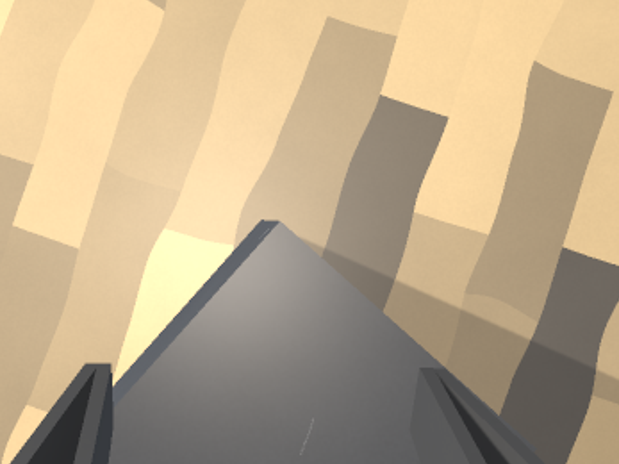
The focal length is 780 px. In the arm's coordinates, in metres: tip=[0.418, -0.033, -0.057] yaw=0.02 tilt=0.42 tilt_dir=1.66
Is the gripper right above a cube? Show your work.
Cube: pixel (277, 450)
Spot straight below the gripper: (254, 359)
Gap right in the picture: about 0.005 m
Gap up in the picture: about -0.015 m
Picture right, in the arm's axes = (cos(yaw), sin(yaw)) = (cos(0.02), sin(0.02)) = (1.000, 0.020)
Picture up, in the arm's axes = (-sin(yaw), cos(yaw)) = (-0.020, 1.000)
Move = gap right * picture right + gap up * picture up = 0.005 * (1.000, 0.020) + (-0.015) * (-0.020, 1.000) = (0.005, -0.015) m
Target = tip + move = (0.418, -0.033) + (0.005, -0.015) = (0.423, -0.048) m
Distance to move = sqrt(0.005^2 + (-0.015)^2) = 0.016 m
Lined up (within 0.02 m)? 0.016 < 0.02, so yes
